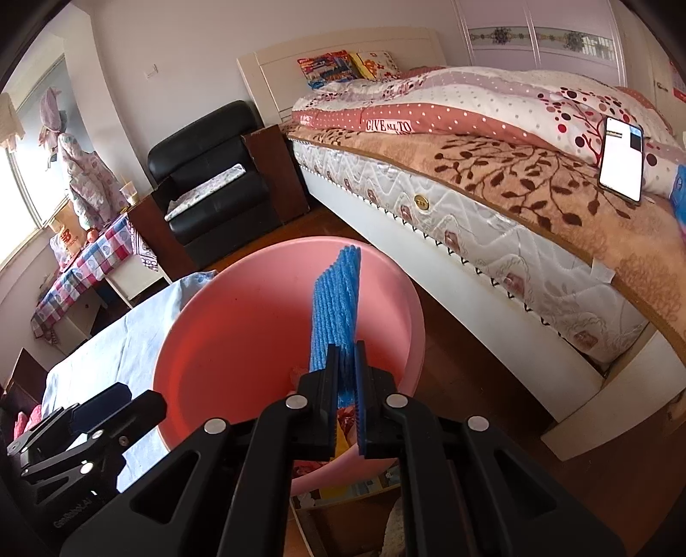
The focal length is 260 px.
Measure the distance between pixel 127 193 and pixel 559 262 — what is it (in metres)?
1.660

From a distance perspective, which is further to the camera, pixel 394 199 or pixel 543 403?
pixel 394 199

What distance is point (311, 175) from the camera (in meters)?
1.186

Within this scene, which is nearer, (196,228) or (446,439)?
(446,439)

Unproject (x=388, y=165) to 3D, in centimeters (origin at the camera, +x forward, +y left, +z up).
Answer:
(56.3, -10.1, 27.1)

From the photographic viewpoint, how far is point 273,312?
0.284 m

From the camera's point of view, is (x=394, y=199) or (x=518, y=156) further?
(x=394, y=199)

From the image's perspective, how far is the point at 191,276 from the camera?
31.8 cm

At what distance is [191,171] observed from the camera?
139.5cm

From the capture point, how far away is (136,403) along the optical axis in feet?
0.307

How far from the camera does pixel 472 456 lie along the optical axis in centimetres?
5.4

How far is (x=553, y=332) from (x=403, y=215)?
1.392 feet

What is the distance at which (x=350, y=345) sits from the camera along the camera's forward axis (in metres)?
0.119

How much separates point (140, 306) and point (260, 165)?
1076 mm

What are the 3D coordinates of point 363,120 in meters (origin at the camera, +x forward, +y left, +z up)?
(0.626, -0.053, 0.443)

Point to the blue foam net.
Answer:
[335, 309]

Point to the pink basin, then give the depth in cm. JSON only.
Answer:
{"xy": [206, 343], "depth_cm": 23.5}

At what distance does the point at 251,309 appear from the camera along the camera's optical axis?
10.67 inches

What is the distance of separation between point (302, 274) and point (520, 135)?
40.3 centimetres
